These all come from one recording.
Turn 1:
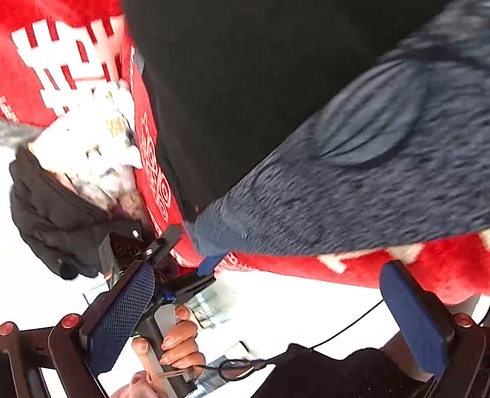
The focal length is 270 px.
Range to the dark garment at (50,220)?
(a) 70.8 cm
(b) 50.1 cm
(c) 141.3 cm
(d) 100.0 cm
a
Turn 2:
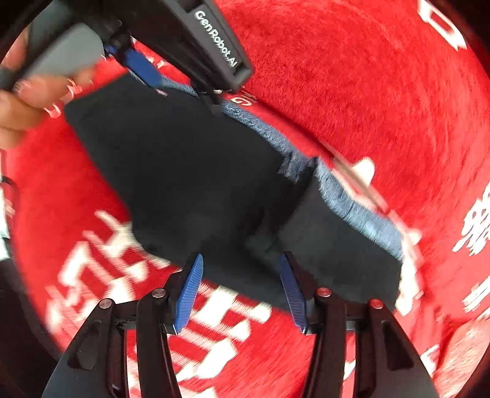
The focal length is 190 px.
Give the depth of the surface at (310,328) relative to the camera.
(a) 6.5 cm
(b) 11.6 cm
a
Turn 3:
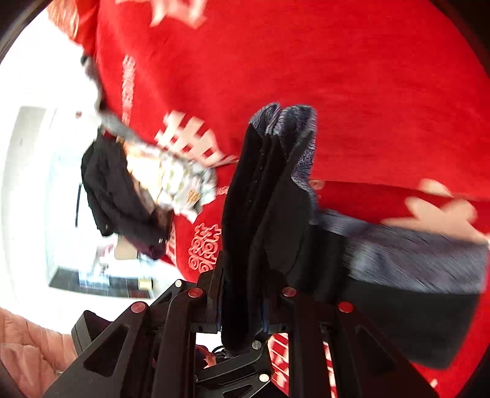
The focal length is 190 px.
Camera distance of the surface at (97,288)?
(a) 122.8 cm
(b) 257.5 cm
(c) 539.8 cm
b
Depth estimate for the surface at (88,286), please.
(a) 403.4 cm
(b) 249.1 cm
b
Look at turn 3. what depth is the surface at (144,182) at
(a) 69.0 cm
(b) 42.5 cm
a
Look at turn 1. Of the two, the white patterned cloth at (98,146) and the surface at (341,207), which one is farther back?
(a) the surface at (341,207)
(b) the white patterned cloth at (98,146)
b
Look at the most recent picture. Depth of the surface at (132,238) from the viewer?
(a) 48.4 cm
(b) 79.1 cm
b
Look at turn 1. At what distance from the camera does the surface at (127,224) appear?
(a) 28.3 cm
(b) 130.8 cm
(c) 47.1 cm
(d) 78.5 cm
d
